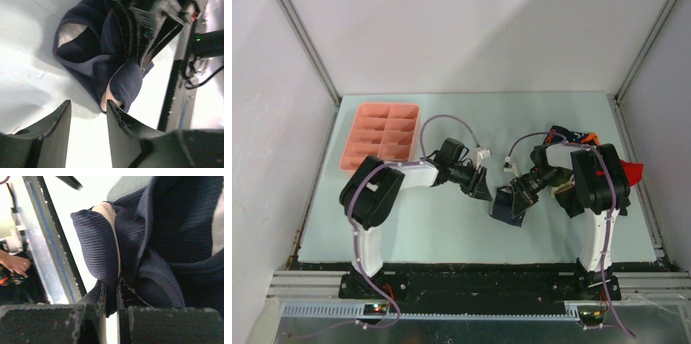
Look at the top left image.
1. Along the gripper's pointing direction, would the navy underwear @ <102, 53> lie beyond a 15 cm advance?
No
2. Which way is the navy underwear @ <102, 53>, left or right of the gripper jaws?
Right
